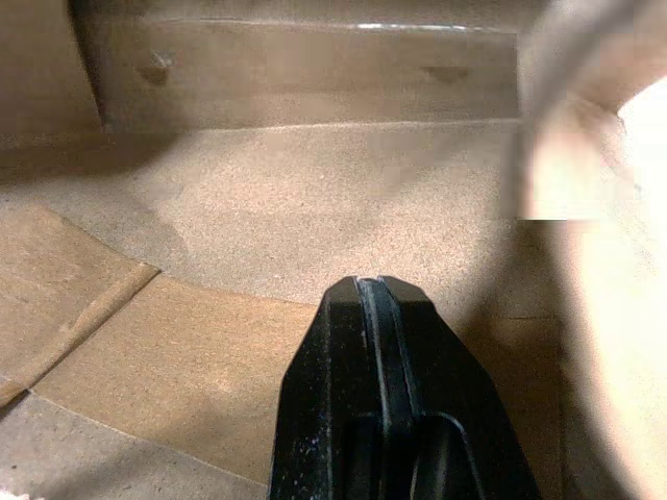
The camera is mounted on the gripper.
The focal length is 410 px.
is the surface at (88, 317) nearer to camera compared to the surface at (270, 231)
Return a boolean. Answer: true
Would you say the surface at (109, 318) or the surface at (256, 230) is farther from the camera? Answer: That would be the surface at (256, 230).
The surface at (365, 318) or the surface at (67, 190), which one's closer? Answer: The surface at (365, 318), I think.
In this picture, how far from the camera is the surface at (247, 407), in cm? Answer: That's 9.2 cm.
